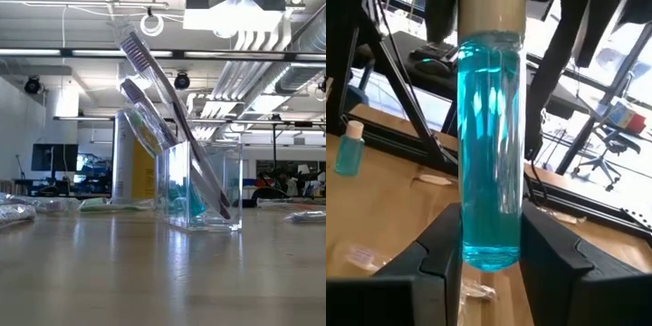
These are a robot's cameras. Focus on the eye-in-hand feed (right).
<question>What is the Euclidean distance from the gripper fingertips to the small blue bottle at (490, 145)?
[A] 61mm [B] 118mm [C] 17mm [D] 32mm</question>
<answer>[D] 32mm</answer>
